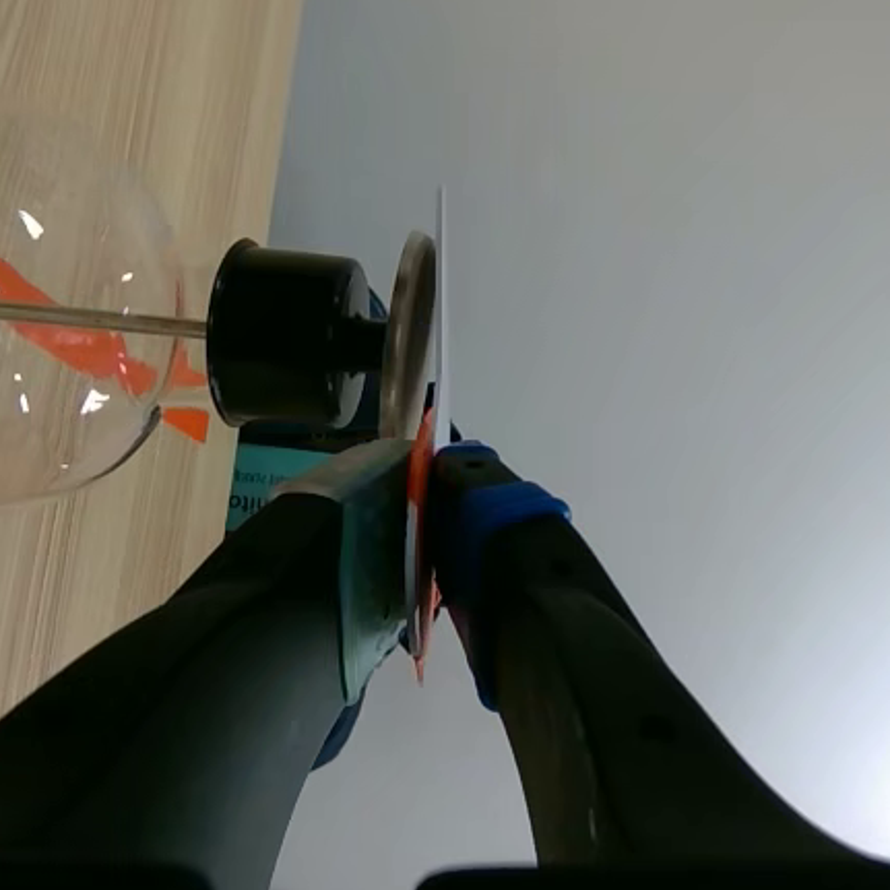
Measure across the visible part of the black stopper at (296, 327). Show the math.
Real span ≈ 3.5 cm
Edge pixels: (294, 421), (298, 252)
Span in the image = √((298 - 294)² + (421 - 252)²) = 169 px
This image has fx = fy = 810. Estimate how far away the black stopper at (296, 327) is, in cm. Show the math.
Depth = focal length × real span / span in the image = 810 × 3.5 / 169 = 16.8 cm
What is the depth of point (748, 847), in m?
0.056
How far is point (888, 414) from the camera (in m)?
1.055
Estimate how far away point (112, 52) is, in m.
0.350
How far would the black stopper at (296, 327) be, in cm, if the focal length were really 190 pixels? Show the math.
Depth = focal length × real span / span in the image = 190 × 3.5 / 169 = 3.9 cm
